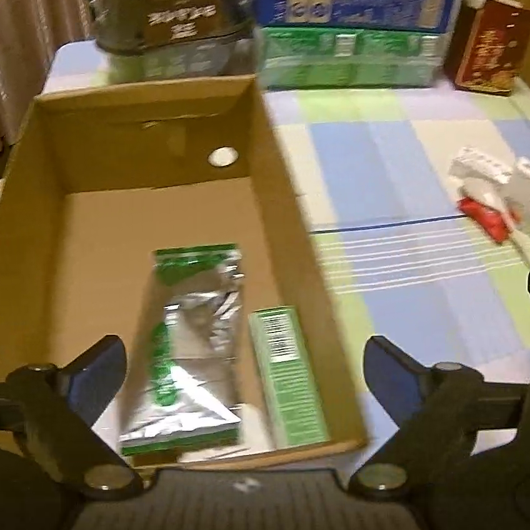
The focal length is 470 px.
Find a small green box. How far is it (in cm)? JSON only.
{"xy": [294, 412], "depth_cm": 28.3}
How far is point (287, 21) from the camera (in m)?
0.553
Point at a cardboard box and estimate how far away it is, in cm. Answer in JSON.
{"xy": [110, 177], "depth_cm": 47.3}
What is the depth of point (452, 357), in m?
0.371
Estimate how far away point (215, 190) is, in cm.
49.0
